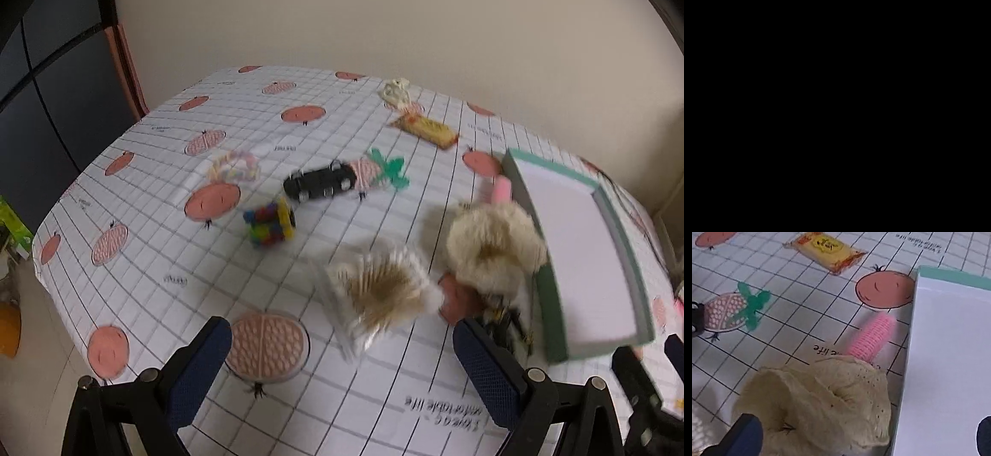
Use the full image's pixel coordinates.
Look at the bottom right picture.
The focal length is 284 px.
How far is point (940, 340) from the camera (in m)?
0.28
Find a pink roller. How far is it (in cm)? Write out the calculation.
Location: (873, 336)
Edges: (860, 329), (883, 346)
Apparent span = √((883 - 860)² + (346 - 329)²) = 29 px
Actual span ≈ 2.6 cm
Distance = focal length · actual span / apparent span = 284 · 2.6 / 29 = 25.5 cm
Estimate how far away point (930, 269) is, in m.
0.30
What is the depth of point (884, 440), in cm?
19.5
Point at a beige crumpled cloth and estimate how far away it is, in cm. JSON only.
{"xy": [816, 417], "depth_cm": 17.3}
